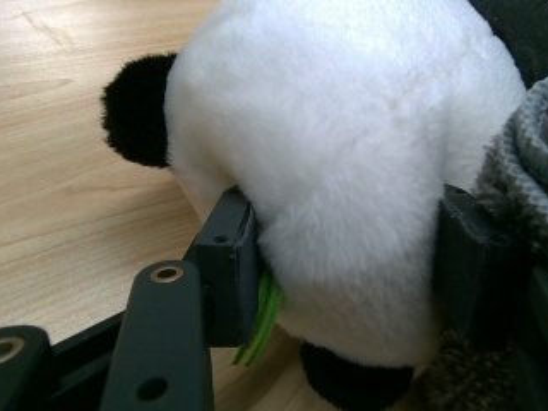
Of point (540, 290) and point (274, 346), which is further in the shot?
point (274, 346)

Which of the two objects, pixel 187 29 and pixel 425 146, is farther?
pixel 187 29

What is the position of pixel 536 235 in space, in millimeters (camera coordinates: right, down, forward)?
(49, 6, 66)

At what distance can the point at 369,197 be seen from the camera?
0.274ft

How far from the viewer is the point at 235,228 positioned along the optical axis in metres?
0.079

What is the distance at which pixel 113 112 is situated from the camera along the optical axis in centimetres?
12.9

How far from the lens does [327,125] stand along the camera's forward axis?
92 mm

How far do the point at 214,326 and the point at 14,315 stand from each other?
0.089 metres

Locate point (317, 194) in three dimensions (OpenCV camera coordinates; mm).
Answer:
(10, -2, 83)

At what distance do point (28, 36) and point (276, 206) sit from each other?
17.9 cm

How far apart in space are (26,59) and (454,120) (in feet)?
0.631

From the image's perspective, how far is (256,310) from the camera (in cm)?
8.9

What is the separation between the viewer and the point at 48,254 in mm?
142

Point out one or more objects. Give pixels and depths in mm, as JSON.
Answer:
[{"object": "green tag", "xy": [262, 322], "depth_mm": 91}, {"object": "panda", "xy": [327, 129], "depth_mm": 91}]

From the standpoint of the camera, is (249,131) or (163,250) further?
(163,250)

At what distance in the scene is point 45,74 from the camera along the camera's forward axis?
0.182 meters

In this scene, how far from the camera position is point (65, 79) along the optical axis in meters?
0.184
